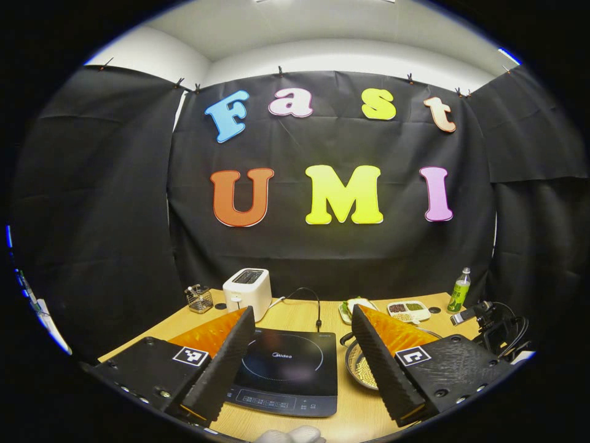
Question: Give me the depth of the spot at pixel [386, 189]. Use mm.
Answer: 818 mm or so.

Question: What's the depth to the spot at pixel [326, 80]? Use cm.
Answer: It's 82.9 cm away.

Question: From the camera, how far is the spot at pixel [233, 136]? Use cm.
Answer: Maybe 89.6 cm.

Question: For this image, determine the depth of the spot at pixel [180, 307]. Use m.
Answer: Maybe 0.874 m.

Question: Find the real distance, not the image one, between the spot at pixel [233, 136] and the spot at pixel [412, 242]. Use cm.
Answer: Estimated: 106.1 cm.

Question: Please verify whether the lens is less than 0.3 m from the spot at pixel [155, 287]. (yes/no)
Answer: no

